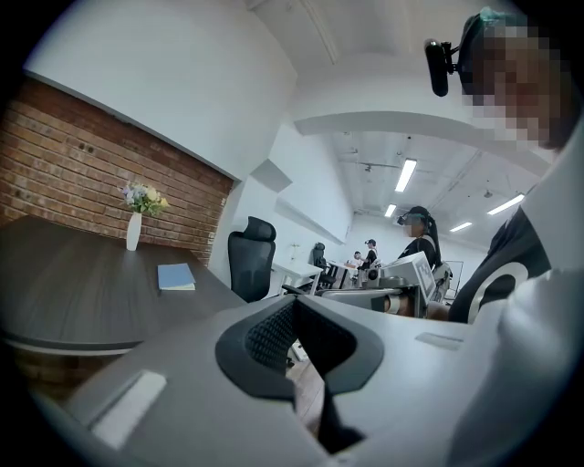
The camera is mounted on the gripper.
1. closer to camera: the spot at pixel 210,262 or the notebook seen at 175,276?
notebook seen at 175,276
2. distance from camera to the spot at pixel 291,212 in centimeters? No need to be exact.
209
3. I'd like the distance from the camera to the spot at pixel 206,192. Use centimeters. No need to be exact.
95
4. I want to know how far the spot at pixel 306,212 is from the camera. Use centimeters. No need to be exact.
210
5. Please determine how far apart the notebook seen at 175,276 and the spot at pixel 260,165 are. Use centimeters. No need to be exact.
92
